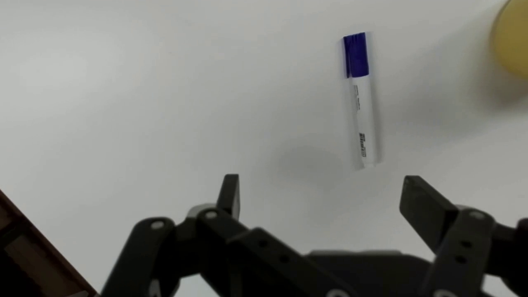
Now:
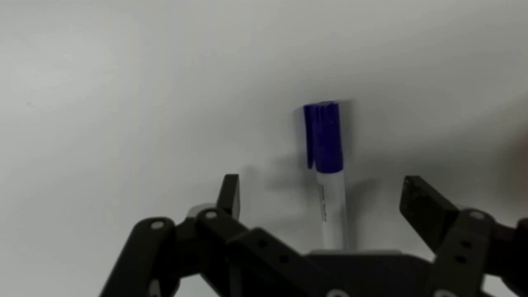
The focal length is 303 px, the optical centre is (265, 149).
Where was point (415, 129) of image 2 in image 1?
[411, 46]
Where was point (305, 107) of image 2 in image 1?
[344, 38]
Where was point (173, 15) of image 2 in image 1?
out of view
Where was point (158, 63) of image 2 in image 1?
[252, 18]
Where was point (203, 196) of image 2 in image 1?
[279, 104]
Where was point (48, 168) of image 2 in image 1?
[180, 94]
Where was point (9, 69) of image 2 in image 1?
[159, 31]
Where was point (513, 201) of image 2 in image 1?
[475, 88]
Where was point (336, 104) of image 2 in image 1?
[364, 33]
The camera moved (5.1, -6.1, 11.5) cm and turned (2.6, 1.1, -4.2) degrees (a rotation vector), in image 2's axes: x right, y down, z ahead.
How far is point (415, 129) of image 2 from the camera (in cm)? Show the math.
Same point in image 1: (411, 46)
Lens distortion: small
With the camera's turn undone = (411, 46) rotated by (-2.6, -1.1, 4.2) degrees = (408, 72)
Parallax in y = 72 - 129 = -57 px
Pixels from centre = 72 - 149 = -77 px
Depth = (focal length * move down - pixels from centre * move ahead) / parallax = (303 * (-6.1) - (-77) * 11.5) / (-57) = (-1848.3 - (-885.5)) / (-57) = -962.8 / (-57) = 16.9 cm
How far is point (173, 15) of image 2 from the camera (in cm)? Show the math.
Same point in image 1: out of view, so can't triangulate
Depth by eye ~ 16.0 cm
